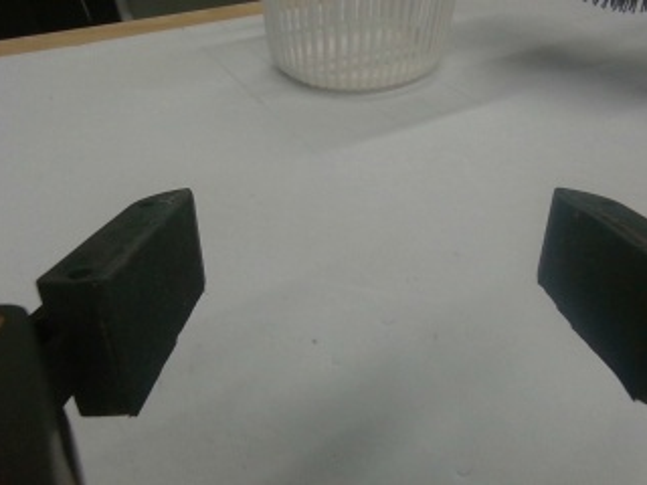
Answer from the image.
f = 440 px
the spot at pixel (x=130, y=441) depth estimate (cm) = 13.2
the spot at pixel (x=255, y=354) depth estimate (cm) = 15.2
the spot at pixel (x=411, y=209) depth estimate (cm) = 20.8
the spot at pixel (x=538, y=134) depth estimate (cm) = 25.7
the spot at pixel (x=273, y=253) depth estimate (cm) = 18.7
